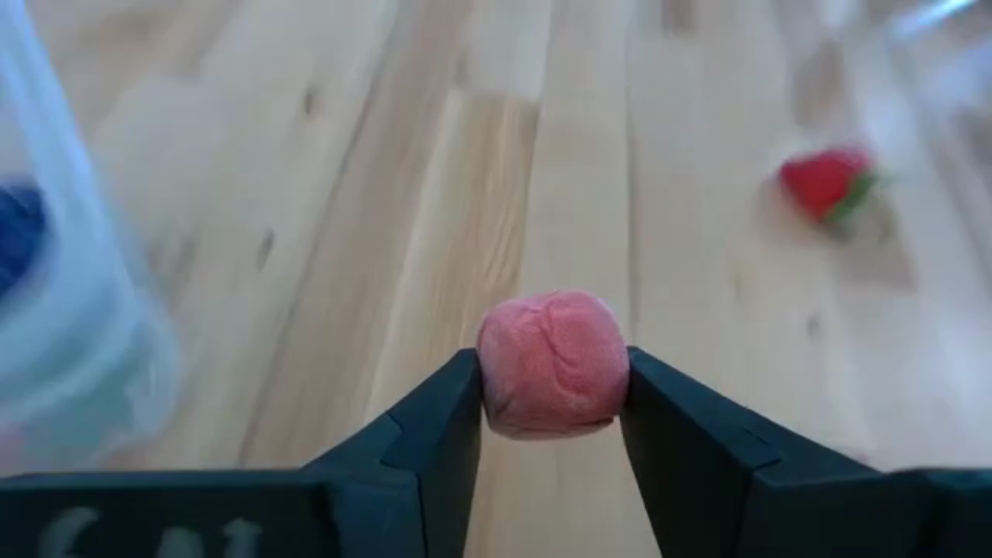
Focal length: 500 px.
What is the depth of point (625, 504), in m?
0.157
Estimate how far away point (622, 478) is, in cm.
16.1
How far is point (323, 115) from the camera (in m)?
0.220
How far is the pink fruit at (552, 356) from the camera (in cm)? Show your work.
Real size ≈ 2.8 cm
Opposite edges: (543, 295), (565, 437)
Apparent size = √((565 − 543)² + (437 − 295)²) = 144 px
Distance from the camera = focal length × real size ÷ apparent size = 500 × 2.8 ÷ 144 = 9.7 cm
